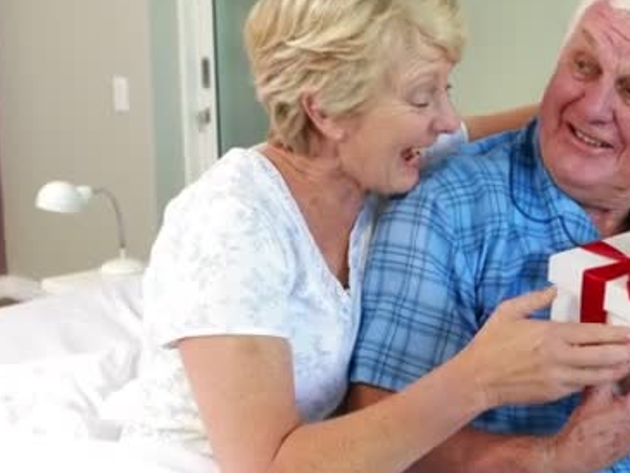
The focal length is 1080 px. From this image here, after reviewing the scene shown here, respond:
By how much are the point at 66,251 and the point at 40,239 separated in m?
0.19

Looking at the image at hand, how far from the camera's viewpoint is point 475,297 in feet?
4.06

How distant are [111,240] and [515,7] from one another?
1.78 m

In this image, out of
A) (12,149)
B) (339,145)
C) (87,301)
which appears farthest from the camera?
(12,149)

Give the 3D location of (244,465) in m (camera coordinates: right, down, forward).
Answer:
(-0.07, 0.22, 1.04)

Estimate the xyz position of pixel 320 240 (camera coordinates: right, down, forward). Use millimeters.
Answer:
(6, 5, 1201)

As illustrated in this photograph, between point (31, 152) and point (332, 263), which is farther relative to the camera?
point (31, 152)

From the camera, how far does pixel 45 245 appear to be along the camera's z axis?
432 centimetres

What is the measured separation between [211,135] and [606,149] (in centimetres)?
255

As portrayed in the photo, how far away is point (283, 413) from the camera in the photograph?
3.40 feet

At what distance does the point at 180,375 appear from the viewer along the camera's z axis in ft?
3.95

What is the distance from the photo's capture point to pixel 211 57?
367cm

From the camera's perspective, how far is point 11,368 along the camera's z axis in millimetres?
1795

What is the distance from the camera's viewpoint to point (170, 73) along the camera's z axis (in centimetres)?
372

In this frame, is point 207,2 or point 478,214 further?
point 207,2

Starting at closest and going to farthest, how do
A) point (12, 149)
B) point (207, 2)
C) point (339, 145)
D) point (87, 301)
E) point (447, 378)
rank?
1. point (447, 378)
2. point (339, 145)
3. point (87, 301)
4. point (207, 2)
5. point (12, 149)

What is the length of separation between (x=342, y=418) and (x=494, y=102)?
2.14 meters

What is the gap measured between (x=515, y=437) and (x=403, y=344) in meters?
0.16

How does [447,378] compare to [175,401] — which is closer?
[447,378]

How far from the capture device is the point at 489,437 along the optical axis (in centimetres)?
116

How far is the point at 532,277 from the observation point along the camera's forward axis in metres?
1.24

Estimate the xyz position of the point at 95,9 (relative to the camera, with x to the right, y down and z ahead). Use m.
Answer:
(-0.77, -0.80, 3.86)

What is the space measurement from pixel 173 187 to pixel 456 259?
267 centimetres
